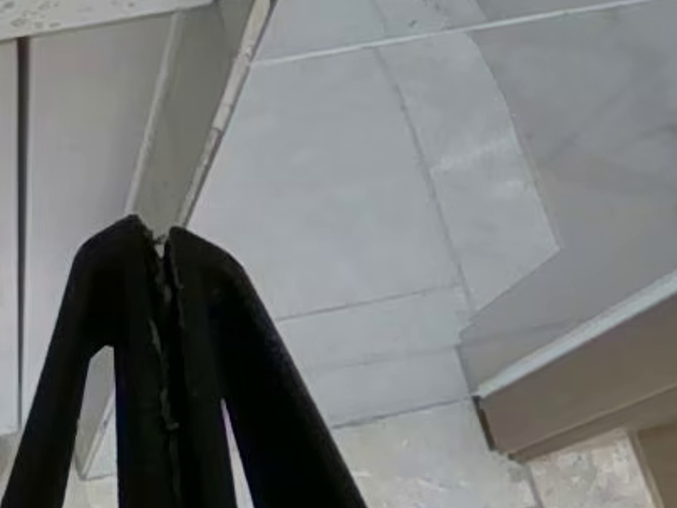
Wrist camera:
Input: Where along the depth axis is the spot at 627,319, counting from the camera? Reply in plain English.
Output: From where the picture was taken, the spot at 627,319 is about 37.5 in away.
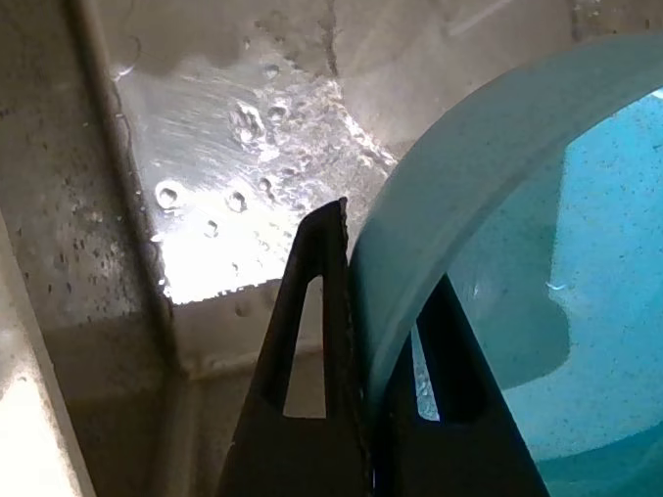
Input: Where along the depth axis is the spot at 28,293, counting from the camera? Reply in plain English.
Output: From where the picture was taken, the spot at 28,293 is about 7.2 in away.
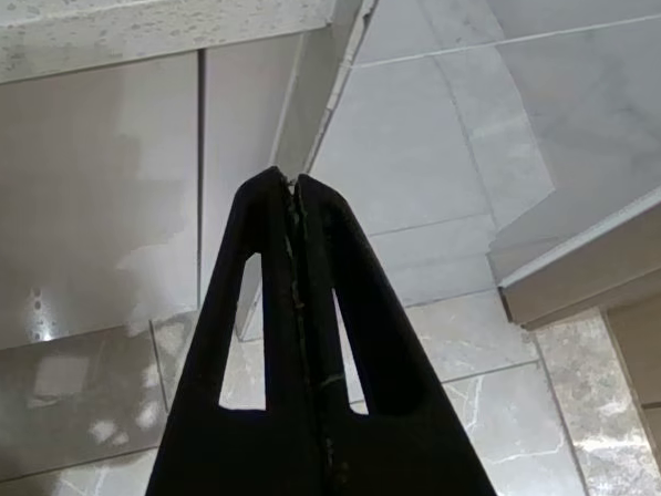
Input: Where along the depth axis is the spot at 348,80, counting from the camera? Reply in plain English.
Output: From where the picture was taken, the spot at 348,80 is about 13.3 in away.
